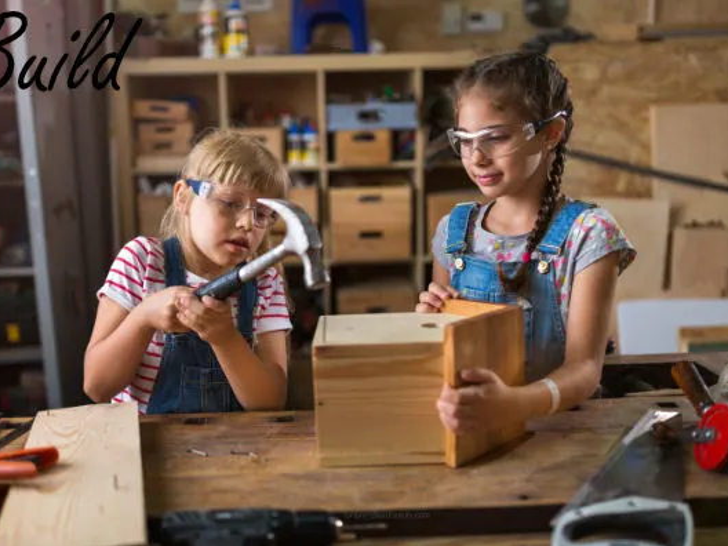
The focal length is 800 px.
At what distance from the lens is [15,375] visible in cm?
397

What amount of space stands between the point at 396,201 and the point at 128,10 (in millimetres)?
1838

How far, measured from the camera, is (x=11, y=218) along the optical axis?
3824 mm

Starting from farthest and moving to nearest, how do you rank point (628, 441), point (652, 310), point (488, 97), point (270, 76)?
point (270, 76), point (652, 310), point (488, 97), point (628, 441)

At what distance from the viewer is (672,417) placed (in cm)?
130

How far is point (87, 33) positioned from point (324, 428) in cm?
330

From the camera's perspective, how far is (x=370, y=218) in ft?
13.5

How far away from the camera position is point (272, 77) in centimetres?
456

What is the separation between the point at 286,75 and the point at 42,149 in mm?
1595

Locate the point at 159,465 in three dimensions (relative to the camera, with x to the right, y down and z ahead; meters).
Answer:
(-0.30, 0.28, 1.17)

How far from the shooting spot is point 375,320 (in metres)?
1.28

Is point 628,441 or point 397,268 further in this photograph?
point 397,268

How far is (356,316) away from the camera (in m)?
1.32

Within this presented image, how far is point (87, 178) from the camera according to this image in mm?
3933

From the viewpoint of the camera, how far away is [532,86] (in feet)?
5.18

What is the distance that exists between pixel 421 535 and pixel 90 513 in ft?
1.33

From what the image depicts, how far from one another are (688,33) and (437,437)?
3.51 metres

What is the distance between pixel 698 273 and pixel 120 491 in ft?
11.3

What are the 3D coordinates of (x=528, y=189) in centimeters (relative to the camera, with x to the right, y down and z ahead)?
(34, -17, 168)

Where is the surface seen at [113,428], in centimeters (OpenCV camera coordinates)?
(-39, 24, 124)

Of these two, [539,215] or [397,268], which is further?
[397,268]

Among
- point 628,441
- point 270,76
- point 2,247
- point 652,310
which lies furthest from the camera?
point 270,76
